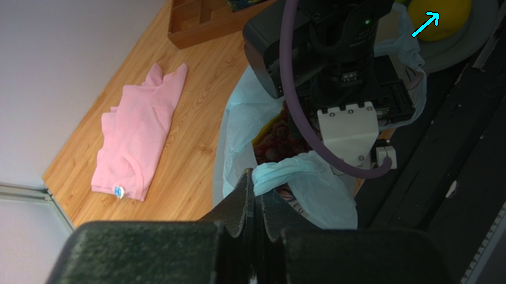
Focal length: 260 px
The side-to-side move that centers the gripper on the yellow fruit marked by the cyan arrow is 10 inches to the right.
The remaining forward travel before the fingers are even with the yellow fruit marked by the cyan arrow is 11 inches.
